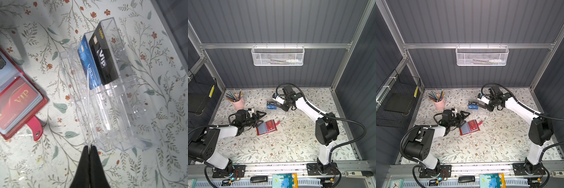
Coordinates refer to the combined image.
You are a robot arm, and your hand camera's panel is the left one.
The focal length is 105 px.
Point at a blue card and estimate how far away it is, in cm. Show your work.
Position in the image: (88, 65)
Endpoints: (81, 41), (95, 87)
Size in the image = sqrt((95 - 81)**2 + (87 - 41)**2) = 48 px
Real size ~ 8.5 cm
Depth = focal length * real size / size in the image = 105 * 8.5 / 48 = 18.6 cm
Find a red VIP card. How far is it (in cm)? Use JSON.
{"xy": [10, 103], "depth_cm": 20.5}
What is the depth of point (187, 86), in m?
0.30
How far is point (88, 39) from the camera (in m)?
0.20
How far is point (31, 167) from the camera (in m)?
0.21
